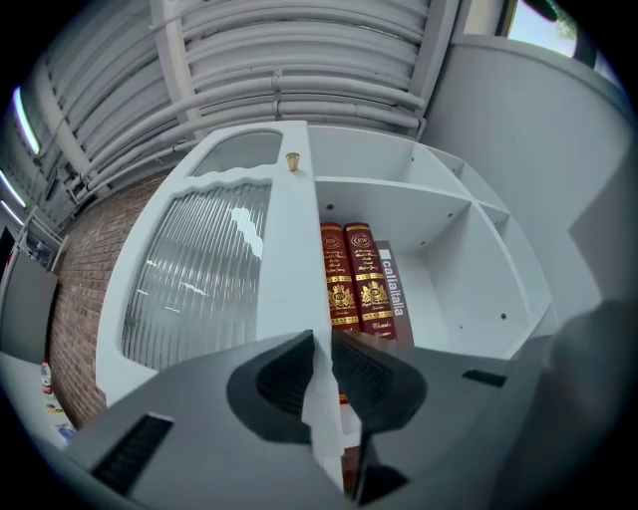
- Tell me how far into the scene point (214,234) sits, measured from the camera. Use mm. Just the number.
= 158
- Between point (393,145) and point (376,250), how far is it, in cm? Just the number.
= 44.2
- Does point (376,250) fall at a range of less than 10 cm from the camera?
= No
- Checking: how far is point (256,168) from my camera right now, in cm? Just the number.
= 20.6
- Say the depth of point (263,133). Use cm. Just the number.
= 31.2
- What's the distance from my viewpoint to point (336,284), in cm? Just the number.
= 21.3
